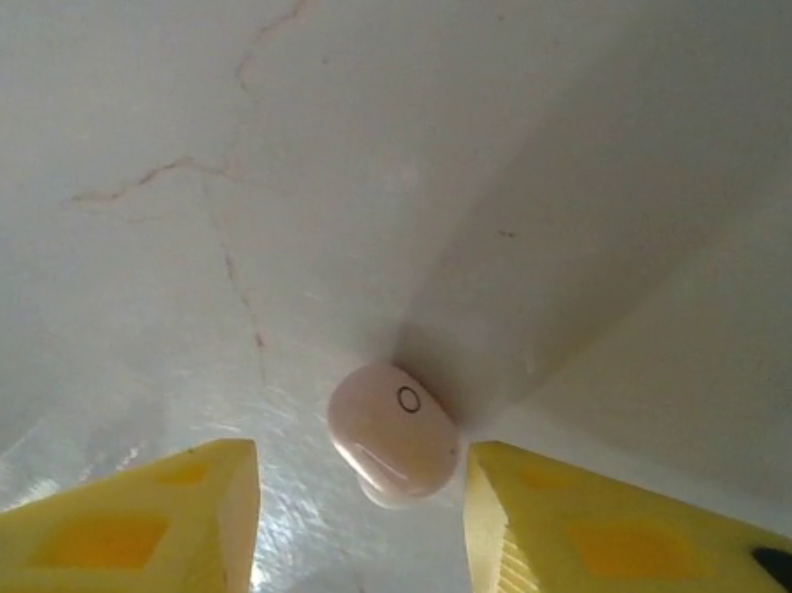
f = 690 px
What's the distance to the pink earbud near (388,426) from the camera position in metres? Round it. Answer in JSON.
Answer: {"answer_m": 0.10}
